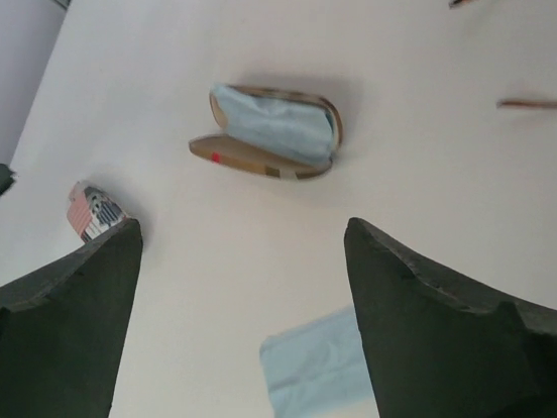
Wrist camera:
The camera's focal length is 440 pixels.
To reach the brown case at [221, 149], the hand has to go left.
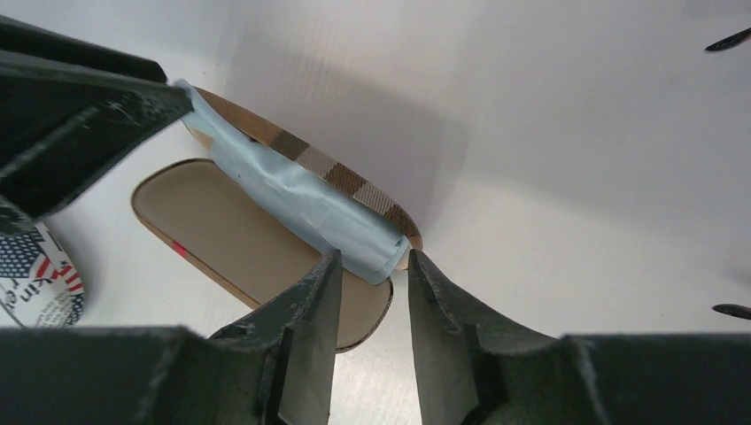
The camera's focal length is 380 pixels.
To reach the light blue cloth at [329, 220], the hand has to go left.
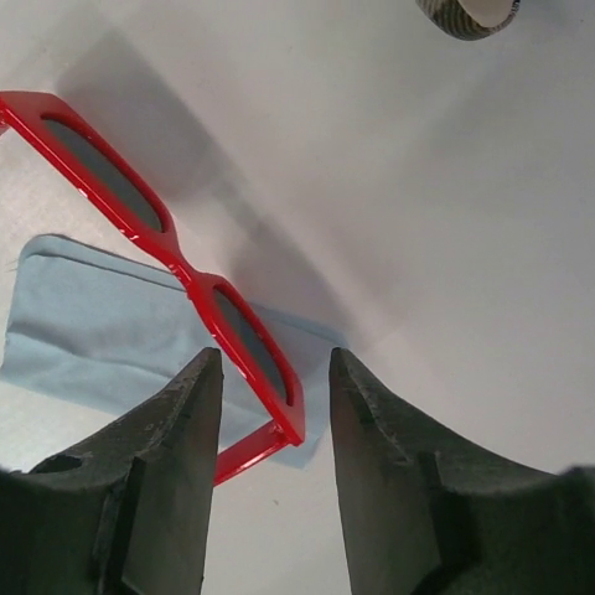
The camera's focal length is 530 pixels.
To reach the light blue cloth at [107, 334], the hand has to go left.
